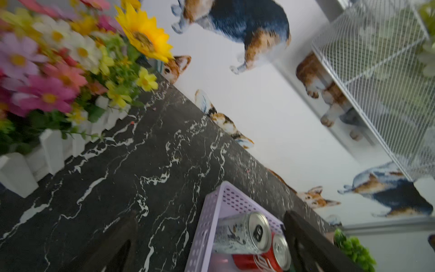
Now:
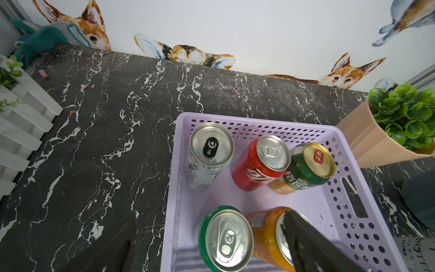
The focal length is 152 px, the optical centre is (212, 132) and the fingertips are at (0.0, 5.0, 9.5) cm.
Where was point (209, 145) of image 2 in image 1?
[258, 231]
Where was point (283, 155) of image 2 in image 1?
[285, 256]
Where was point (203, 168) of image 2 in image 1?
[250, 247]
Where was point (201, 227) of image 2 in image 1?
out of view
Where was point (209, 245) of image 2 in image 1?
out of view
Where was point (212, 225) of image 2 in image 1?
out of view
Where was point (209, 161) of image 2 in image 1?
[257, 244]
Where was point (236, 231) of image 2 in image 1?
out of view
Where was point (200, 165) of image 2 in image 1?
[250, 244]
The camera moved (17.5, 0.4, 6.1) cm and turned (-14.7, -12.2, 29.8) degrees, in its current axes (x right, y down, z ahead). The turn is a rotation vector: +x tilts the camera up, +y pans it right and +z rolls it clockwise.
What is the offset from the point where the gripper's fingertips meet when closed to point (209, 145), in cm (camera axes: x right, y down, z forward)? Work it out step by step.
Match in image 1: (258, 231)
Lens distortion: small
Corrected for the turn = (258, 231) rotated by (14.7, 12.2, -29.8) degrees = (324, 149)
Shift in x = 324 - 209 = 115 px
Pixels from centre = 324 - 212 = 112 px
Depth = (focal length × move right - pixels from centre × move ahead) / shift = (152 × 17.5 - 112 × 6.1) / 115 = (2660 - 683.2) / 115 = 1976.8 / 115 = 17.2 cm
Right of the camera = (x - centre x) × depth / focal length = (209 - 212) × 17.2 / 152 = -0.3 cm
Down from the camera = (y - centre y) × depth / focal length = (145 - 132) × 17.2 / 152 = 1.5 cm
Offset = (right, down, depth) - fingertips = (-0.3, 1.5, 17.2) - (0.0, 5.0, 9.5) = (-0.3, -3.5, 7.7) cm
Between the fingers? no
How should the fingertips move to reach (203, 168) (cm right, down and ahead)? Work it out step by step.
Match in image 1: (250, 247)
Lens distortion: small
Corrected for the turn = (250, 247) rotated by (14.7, 12.2, -29.8) degrees = (321, 165)
Shift in x = 321 - 203 = 118 px
Pixels from centre = 321 - 212 = 109 px
Depth = (focal length × move right - pixels from centre × move ahead) / shift = (152 × 17.5 - 109 × 6.1) / 118 = (2660 - 664.9) / 118 = 1995.1 / 118 = 16.9 cm
Right of the camera ≈ -1.1 cm
Down from the camera ≈ 3.7 cm
Offset = (right, down, depth) - fingertips = (-1.1, 3.7, 16.9) - (0.0, 5.0, 9.5) = (-1.1, -1.3, 7.4) cm
Between the fingers? no
